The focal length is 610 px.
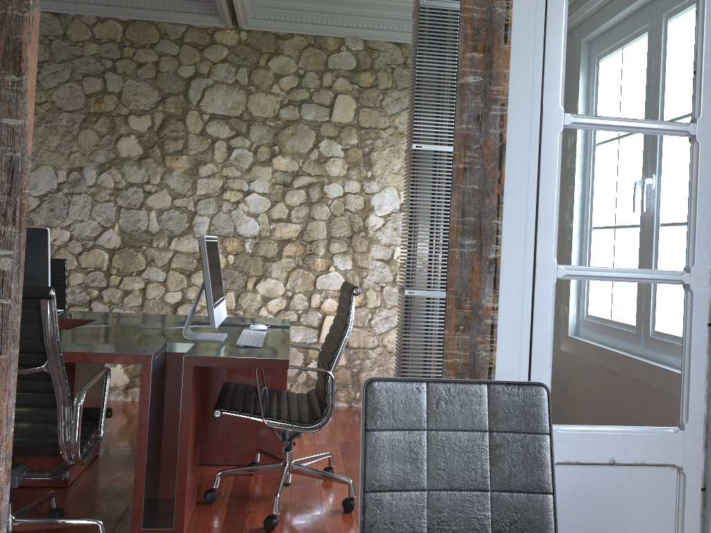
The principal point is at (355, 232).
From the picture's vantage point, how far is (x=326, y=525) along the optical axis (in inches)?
104

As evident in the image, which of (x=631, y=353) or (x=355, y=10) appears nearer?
(x=631, y=353)

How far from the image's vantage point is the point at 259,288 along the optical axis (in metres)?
4.55

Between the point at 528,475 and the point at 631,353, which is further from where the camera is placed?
the point at 631,353

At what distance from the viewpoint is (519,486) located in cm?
133

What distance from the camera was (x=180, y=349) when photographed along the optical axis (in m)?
2.74

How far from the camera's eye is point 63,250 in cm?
443

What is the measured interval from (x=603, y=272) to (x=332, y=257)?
3.01 m

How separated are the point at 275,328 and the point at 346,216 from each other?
1495 millimetres

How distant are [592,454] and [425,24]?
4.21 feet

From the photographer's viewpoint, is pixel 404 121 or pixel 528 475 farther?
pixel 404 121

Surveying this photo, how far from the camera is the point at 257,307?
4562 mm

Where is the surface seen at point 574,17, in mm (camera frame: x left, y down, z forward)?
(-627, -614, 1760)

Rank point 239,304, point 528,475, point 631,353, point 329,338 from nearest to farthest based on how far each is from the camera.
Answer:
1. point 528,475
2. point 631,353
3. point 329,338
4. point 239,304

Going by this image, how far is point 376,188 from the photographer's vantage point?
15.3 feet

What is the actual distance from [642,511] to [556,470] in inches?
11.2

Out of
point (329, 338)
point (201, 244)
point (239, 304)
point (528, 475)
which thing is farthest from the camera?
point (239, 304)

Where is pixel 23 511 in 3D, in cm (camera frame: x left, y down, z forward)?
(124, 104, 230)

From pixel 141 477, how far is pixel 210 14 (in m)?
3.32

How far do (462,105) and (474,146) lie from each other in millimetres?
118

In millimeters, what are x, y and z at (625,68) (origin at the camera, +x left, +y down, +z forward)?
(-778, -473, 1773)

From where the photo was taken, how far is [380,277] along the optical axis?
4.66 meters

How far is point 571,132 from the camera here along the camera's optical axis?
1.75m
